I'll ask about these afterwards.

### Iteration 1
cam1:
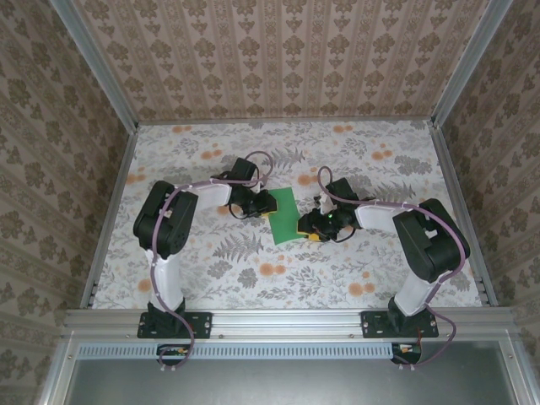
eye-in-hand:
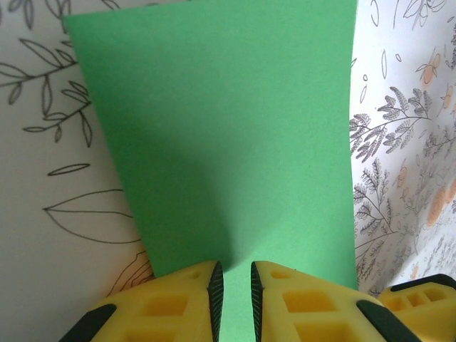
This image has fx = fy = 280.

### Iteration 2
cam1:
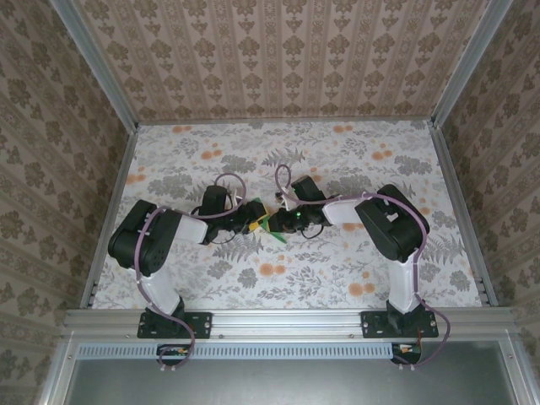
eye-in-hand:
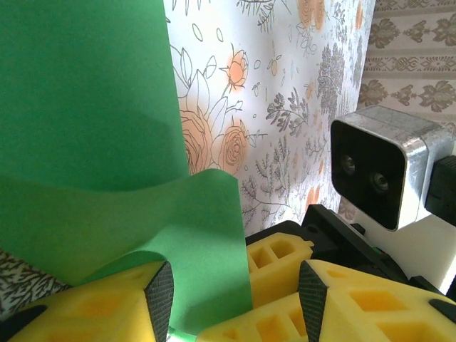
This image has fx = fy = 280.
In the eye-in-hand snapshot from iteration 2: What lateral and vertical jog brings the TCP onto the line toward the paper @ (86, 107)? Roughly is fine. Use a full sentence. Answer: The alignment correction needed for the paper @ (86, 107) in the gripper's own frame is 35 millimeters left and 57 millimeters up.
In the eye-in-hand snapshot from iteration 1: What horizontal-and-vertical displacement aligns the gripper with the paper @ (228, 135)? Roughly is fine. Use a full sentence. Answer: To point right at the paper @ (228, 135), I need to shift 2 millimeters left and 46 millimeters up.
